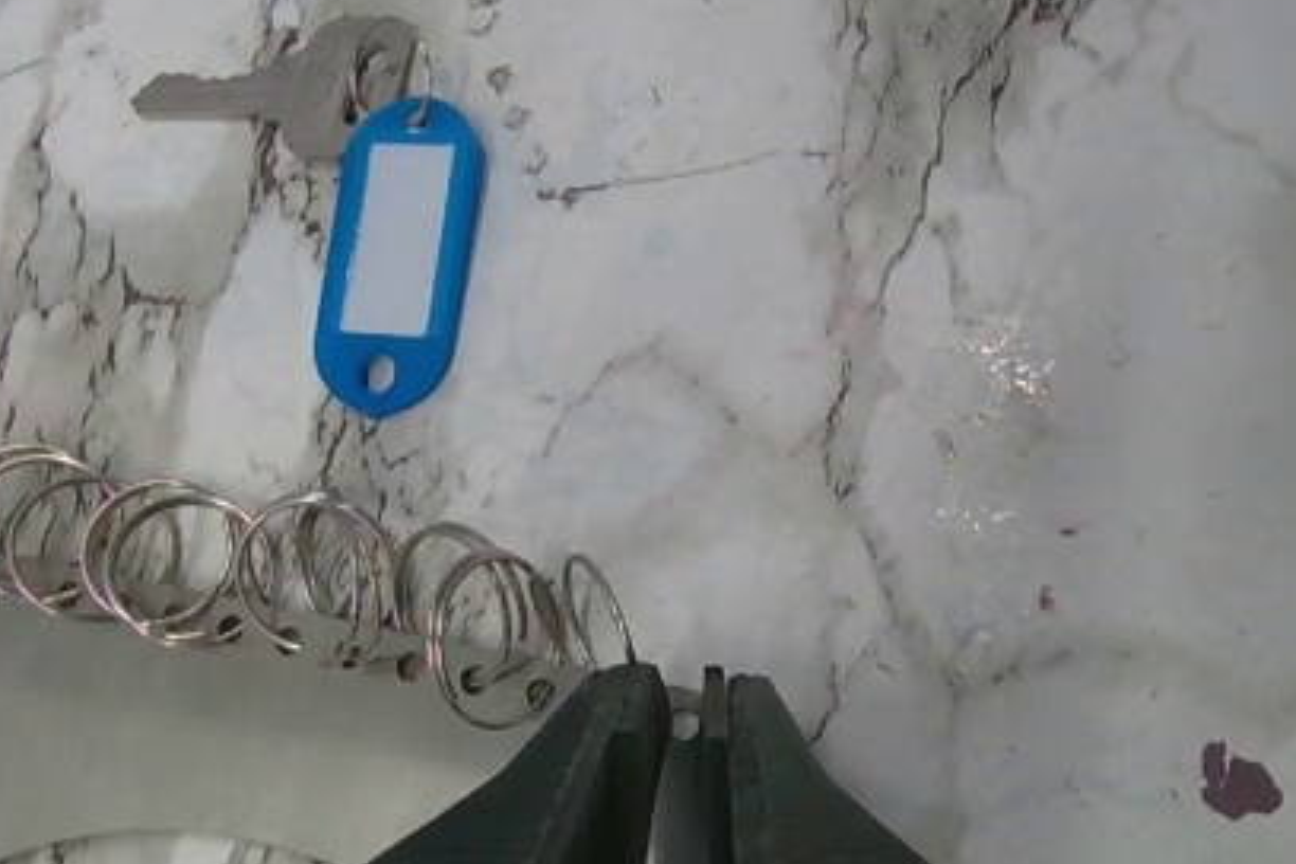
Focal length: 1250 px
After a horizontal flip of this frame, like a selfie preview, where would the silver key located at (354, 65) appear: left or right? Right
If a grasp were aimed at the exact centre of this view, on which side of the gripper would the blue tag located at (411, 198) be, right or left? Left
